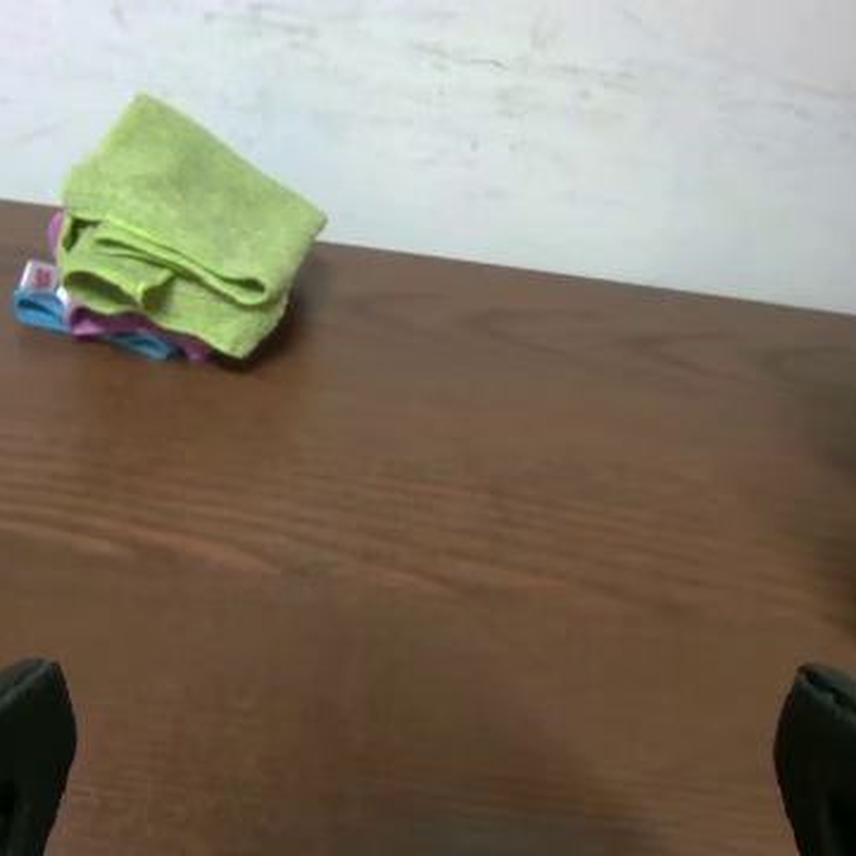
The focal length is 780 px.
Work out how far left or right the green cloth near (189,236) is from the claw.
(A) 12.1 cm to the left (B) 12.1 cm to the right
=> A
Camera distance of the green cloth near (189,236)?
(A) 27.0 cm (B) 40.6 cm
=> B
